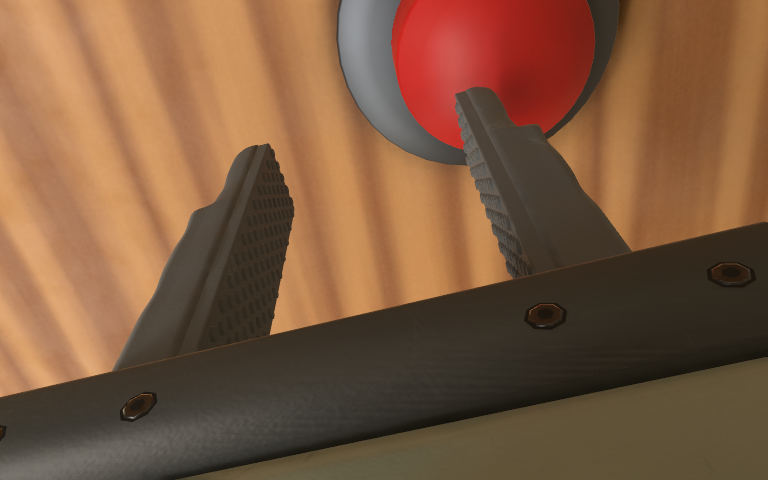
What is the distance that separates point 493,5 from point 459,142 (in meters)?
0.049

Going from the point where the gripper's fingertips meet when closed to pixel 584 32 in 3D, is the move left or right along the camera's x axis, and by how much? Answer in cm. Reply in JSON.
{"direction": "right", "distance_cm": 7.0}

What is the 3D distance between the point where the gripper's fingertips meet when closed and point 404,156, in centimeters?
8.9

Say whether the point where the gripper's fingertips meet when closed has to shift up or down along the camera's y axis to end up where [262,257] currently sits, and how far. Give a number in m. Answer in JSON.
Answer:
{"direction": "down", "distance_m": 0.031}

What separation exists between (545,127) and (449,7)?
5.6 cm

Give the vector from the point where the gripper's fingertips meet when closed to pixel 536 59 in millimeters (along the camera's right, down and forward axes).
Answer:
(52, -30, 3)

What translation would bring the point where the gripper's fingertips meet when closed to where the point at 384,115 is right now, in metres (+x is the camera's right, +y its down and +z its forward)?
(0.004, -0.024, 0.060)

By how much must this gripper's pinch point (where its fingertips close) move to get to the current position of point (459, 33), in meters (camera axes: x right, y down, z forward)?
(0.027, -0.038, 0.002)

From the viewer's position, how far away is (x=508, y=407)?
0.201 ft

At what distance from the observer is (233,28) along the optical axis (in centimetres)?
23.9

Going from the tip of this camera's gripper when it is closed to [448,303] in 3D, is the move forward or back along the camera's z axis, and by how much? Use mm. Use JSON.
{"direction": "back", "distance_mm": 109}

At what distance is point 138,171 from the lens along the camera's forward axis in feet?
0.882

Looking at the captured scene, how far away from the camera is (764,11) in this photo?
0.801 ft

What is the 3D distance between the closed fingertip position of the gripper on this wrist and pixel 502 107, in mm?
45

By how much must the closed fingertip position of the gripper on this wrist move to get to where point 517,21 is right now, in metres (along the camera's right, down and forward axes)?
(0.045, -0.040, -0.001)

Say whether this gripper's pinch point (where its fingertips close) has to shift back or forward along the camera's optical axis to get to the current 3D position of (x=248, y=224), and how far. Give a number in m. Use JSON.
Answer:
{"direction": "back", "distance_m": 0.041}

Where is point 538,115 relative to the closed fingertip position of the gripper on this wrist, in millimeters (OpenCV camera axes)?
(56, -16, 19)

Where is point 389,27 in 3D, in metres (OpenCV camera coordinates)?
(0.002, -0.079, 0.224)

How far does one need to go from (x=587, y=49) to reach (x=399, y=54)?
0.063 m

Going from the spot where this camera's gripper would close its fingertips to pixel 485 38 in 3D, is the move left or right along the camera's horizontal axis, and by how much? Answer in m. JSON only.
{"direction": "right", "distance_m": 0.035}
